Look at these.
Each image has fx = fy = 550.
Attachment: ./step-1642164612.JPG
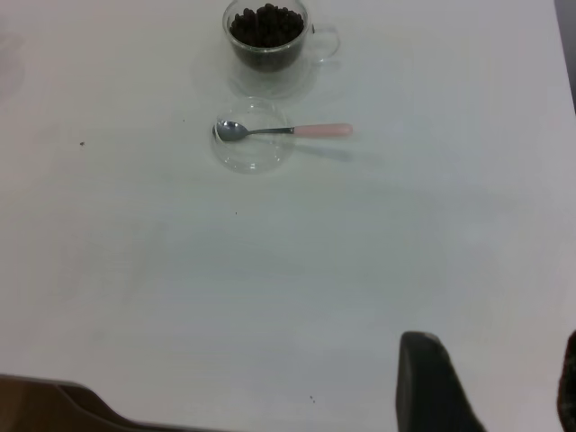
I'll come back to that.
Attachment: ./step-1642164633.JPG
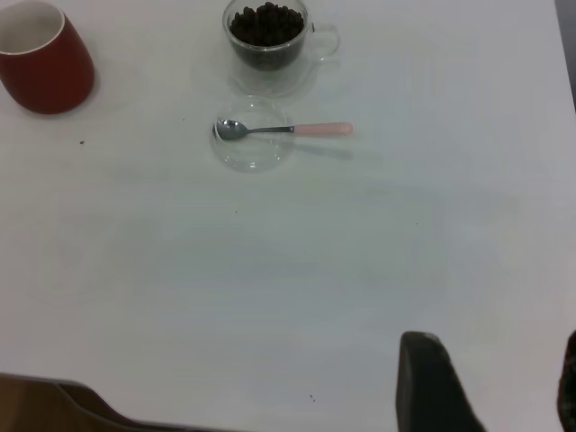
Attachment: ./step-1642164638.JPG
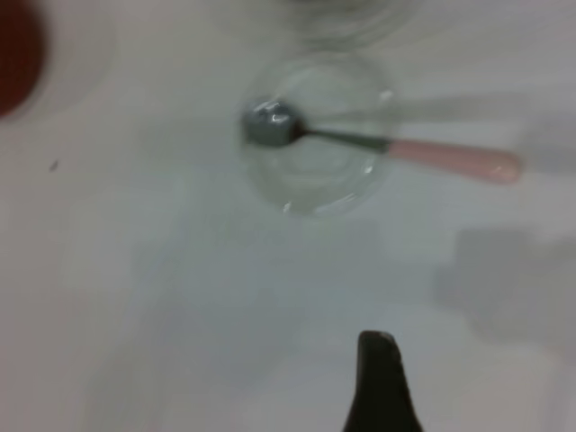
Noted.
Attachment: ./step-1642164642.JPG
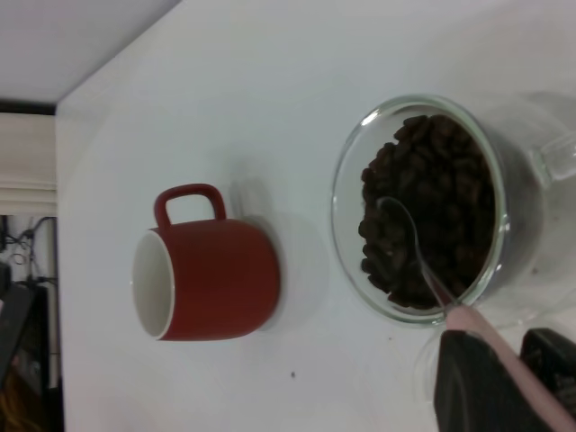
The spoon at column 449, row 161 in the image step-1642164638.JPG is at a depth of 25.2cm.
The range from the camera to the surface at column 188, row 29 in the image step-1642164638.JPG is 33.3cm.
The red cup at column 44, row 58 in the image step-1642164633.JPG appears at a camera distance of 52.6cm.
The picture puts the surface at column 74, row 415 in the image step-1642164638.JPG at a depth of 37.7cm.
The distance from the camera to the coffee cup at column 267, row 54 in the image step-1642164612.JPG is 53.5cm.
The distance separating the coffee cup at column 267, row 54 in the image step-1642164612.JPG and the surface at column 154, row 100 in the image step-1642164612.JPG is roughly 14.7cm.
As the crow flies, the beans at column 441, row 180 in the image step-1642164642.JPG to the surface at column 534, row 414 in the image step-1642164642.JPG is 13.0cm.
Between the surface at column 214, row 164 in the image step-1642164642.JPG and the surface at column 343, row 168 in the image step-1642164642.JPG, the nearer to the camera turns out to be the surface at column 343, row 168 in the image step-1642164642.JPG.
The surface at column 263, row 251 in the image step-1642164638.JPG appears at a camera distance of 32.2cm.
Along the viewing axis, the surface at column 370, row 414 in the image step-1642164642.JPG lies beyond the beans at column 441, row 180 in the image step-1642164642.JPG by 13.4cm.
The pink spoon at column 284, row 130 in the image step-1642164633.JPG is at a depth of 57.6cm.
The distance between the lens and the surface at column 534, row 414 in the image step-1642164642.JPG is 9.0cm.
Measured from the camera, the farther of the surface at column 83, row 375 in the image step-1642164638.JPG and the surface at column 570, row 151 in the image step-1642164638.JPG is the surface at column 83, row 375 in the image step-1642164638.JPG.
